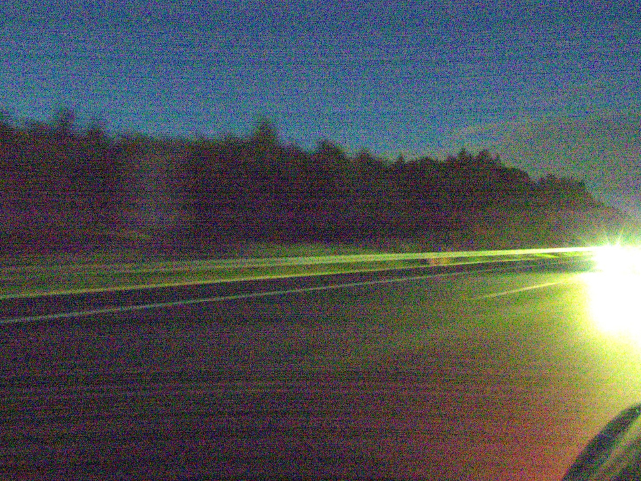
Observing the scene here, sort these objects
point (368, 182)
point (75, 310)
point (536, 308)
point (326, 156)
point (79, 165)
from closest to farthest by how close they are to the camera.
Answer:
point (75, 310) → point (536, 308) → point (79, 165) → point (326, 156) → point (368, 182)

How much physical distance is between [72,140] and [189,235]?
35.8 ft

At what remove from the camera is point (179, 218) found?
25219 millimetres

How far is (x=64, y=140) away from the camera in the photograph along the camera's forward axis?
25255mm

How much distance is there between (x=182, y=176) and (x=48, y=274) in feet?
65.8

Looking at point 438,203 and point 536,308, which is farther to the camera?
point 438,203

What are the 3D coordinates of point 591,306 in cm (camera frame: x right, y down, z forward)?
(598, 141, 931)

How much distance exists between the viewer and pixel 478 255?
2790 cm

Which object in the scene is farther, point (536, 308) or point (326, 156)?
point (326, 156)

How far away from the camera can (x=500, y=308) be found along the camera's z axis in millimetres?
8895

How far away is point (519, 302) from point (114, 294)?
996 centimetres

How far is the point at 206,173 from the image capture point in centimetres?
2667

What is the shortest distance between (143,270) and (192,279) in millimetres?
1719

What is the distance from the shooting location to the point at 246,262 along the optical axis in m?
14.4

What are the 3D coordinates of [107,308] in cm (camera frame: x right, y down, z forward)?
(-442, 135, 795)

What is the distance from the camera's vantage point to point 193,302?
8.94 metres

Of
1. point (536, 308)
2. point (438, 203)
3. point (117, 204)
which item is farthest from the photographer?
point (438, 203)

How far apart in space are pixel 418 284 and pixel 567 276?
7.73 m

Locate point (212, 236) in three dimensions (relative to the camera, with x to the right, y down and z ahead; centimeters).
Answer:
(-639, -24, 2300)

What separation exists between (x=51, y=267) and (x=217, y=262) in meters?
5.02

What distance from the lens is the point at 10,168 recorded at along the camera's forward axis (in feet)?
75.5

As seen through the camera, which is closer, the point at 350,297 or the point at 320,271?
the point at 350,297

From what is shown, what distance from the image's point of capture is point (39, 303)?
27.4 ft
